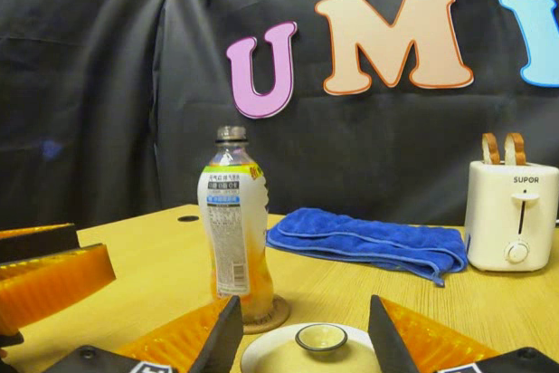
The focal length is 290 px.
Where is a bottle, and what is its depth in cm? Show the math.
Location: (233, 233)
Edge pixels: (208, 236), (267, 224)
Size in pixels = sqrt((267 - 208)**2 + (236 - 224)**2) = 60 px
True size ~ 5.2 cm
Depth = focal length * true size / size in pixels = 290 * 5.2 / 60 = 25.1 cm
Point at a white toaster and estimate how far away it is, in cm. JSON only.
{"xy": [511, 214], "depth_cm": 31.8}
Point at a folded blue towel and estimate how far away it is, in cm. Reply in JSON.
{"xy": [368, 242], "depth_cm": 44.5}
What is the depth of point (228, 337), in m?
0.109
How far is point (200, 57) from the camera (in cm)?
102.9
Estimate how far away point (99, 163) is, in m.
0.968
